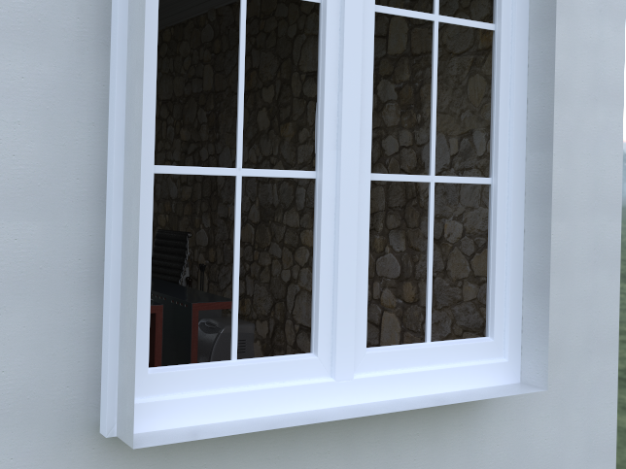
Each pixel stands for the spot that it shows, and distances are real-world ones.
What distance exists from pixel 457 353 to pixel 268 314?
322 centimetres

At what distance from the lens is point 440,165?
14.8 feet

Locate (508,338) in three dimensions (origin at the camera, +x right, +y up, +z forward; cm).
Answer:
(69, -37, 309)

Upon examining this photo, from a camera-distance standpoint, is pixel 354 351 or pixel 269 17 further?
pixel 269 17

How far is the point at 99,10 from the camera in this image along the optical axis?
2.37 meters

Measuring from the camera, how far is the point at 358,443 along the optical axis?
293 centimetres

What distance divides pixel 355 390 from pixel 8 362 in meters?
1.05

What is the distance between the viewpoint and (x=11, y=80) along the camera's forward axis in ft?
7.40

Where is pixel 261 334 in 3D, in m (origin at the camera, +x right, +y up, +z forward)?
(-0.36, -0.71, 6.18)

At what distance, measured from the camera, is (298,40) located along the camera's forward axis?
571 cm

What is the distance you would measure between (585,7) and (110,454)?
245 centimetres

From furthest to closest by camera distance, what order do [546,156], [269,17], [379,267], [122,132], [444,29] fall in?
[269,17]
[379,267]
[444,29]
[546,156]
[122,132]

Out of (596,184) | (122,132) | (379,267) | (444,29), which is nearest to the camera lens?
(122,132)

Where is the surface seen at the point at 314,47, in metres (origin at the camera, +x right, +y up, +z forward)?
(0.01, 1.22, 5.55)

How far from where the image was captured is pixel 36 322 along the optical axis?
2337mm

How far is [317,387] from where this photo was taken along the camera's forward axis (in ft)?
8.77

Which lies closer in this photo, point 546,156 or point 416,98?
point 546,156

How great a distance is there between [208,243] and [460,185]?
3.02 metres

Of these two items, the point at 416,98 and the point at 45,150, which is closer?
the point at 45,150

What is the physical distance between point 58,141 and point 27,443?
82 cm

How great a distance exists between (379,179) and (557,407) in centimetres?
130

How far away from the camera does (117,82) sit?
227cm

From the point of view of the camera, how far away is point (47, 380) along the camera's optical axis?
93.1 inches
